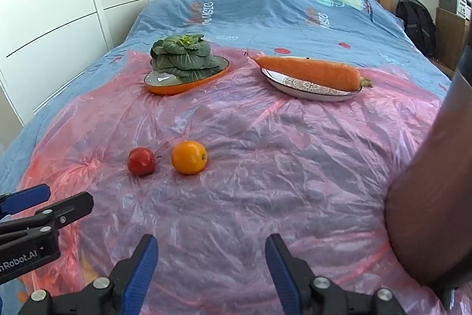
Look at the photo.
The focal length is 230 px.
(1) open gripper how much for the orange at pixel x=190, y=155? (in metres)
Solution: about 0.039 metres
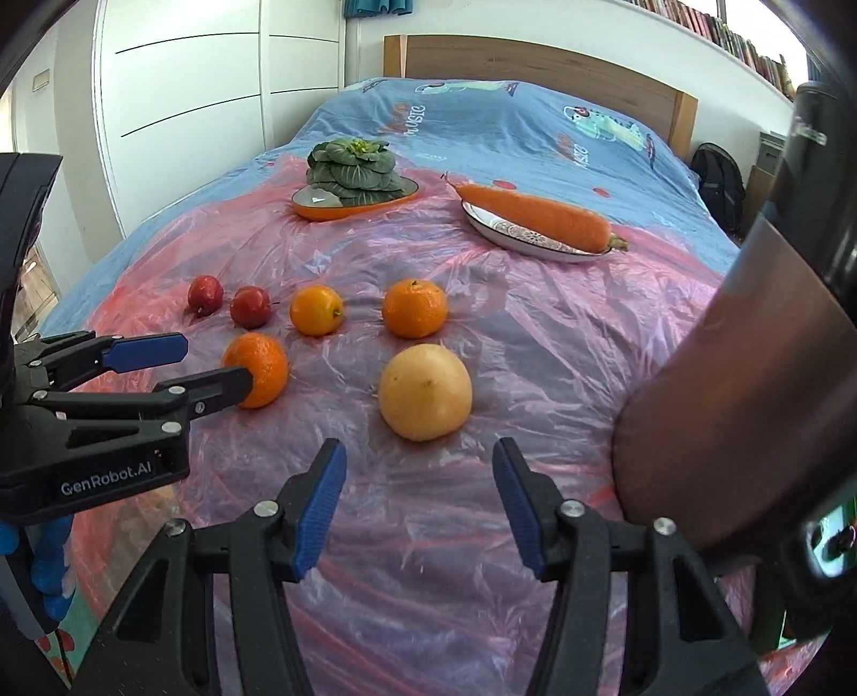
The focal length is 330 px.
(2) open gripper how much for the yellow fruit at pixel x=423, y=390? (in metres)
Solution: about 0.050 metres
